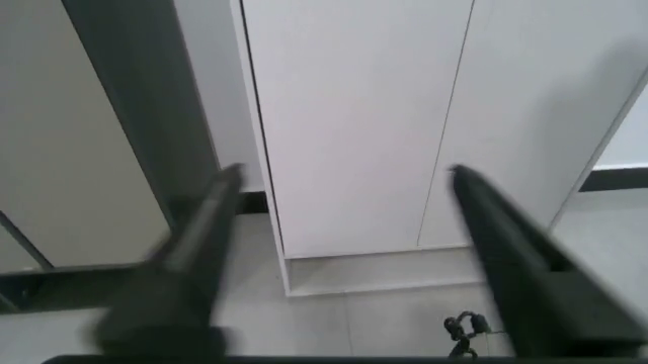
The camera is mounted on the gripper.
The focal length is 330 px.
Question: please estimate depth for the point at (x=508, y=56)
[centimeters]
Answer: It's roughly 43.3 centimeters from the lens.

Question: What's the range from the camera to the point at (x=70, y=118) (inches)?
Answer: Its depth is about 17.4 inches.

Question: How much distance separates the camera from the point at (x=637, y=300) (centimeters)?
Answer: Its depth is about 71.8 centimeters.

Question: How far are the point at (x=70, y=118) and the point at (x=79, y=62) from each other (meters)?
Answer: It comes to 0.087 meters.

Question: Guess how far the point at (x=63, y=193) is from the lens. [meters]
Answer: I'd estimate 0.522 meters.

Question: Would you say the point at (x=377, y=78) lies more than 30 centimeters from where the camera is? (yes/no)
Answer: yes

